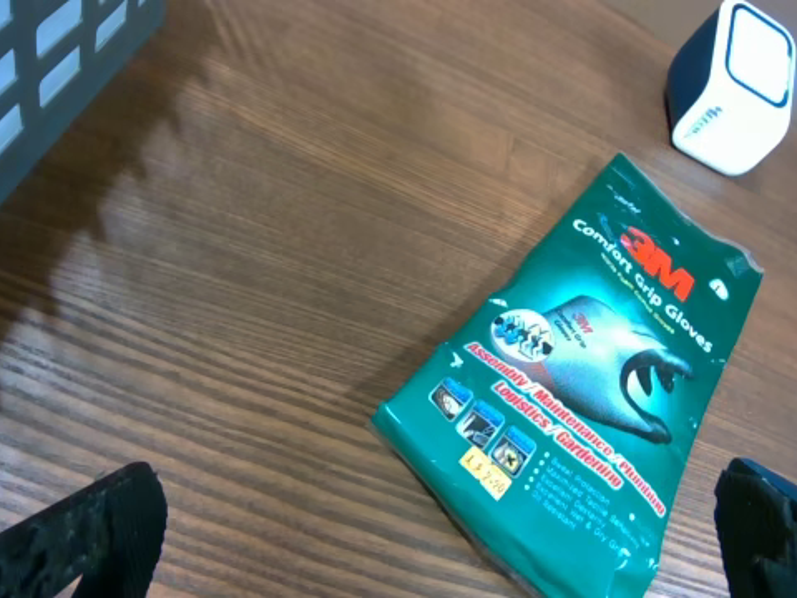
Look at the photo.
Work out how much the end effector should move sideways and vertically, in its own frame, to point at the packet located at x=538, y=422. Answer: right 4.2 centimetres, down 7.9 centimetres
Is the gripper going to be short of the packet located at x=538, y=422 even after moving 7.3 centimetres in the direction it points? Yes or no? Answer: yes
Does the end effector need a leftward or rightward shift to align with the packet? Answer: right
